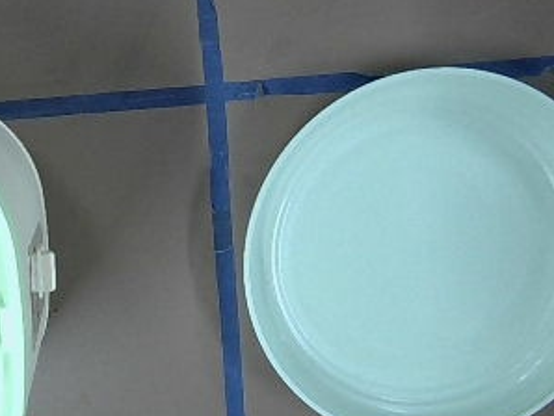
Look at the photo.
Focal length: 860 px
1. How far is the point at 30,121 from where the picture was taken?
43.4 cm
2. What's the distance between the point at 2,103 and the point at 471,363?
28.9 cm
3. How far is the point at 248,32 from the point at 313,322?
15.8 cm
